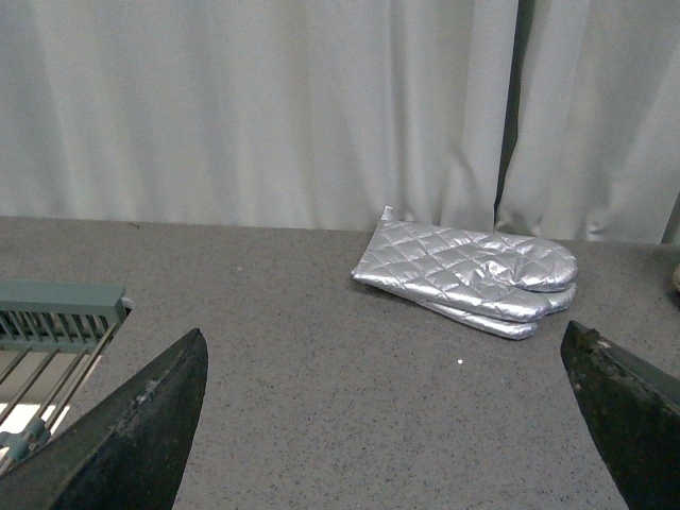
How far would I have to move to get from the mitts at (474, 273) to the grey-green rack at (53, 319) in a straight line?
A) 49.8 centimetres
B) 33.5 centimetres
A
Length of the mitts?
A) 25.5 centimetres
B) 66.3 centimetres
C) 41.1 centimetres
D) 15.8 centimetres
A
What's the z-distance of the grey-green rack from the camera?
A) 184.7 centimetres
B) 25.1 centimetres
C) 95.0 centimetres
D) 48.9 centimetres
D
